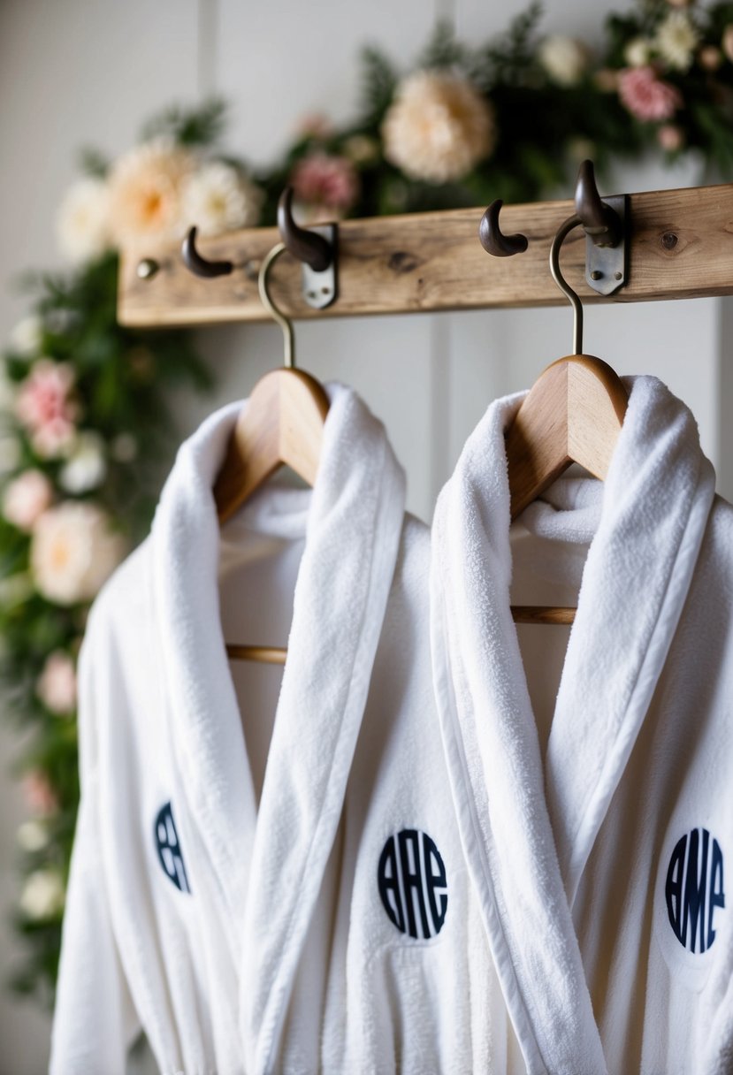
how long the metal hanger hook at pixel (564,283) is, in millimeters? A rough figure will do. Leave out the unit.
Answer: 70
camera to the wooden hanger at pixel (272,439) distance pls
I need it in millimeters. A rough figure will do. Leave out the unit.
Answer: 907
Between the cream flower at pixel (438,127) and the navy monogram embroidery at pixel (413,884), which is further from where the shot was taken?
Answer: cream flower
